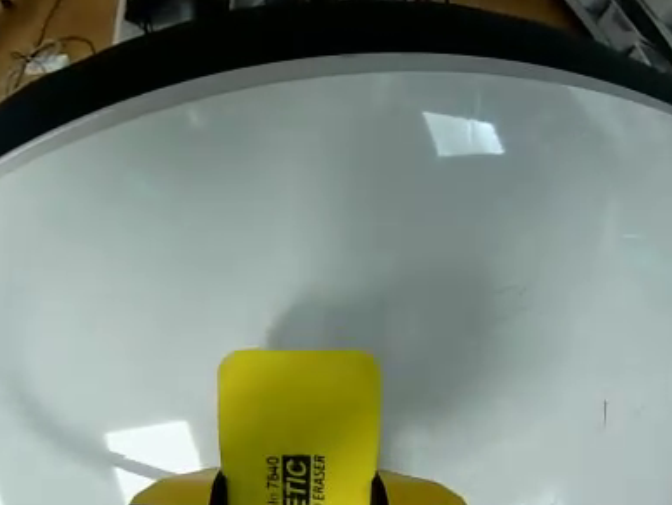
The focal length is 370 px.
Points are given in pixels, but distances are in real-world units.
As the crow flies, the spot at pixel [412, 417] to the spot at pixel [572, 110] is 24.6 cm.
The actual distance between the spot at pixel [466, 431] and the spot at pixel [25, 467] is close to 23.8 cm.
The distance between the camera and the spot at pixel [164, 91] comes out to 17.8 cm.
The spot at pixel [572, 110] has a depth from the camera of 22.1 cm.
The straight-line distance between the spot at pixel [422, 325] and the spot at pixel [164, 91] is 18.6 cm.
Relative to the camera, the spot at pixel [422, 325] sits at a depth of 16.6 cm.
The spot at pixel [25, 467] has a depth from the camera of 11.7 cm.
